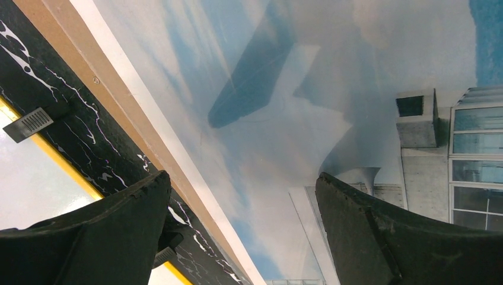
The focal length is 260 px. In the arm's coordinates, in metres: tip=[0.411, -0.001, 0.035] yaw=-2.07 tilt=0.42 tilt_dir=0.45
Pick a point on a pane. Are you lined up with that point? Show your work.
Pane: at (467, 219)
Where the gripper would land: (250, 160)
Gap right in the picture ≈ 0.116 m
Gap up in the picture ≈ -0.002 m
Picture right, in the arm's axes = (cos(yaw), sin(yaw)) = (cos(-2.07), sin(-2.07)) = (-0.479, -0.878)
Picture up, in the arm's axes = (-sin(yaw), cos(yaw)) = (0.878, -0.479)
Move = gap right × picture right + gap up × picture up = 0.116 × (-0.479, -0.878) + (-0.002) × (0.878, -0.479) = (-0.057, -0.101) m
Goal = tip + move = (0.411, -0.001) + (-0.057, -0.101) = (0.354, -0.102) m
Distance to move = √((-0.057)² + (-0.101)²) = 0.116 m
Lined up (within 0.02 m)? 0.116 ≥ 0.02, so no
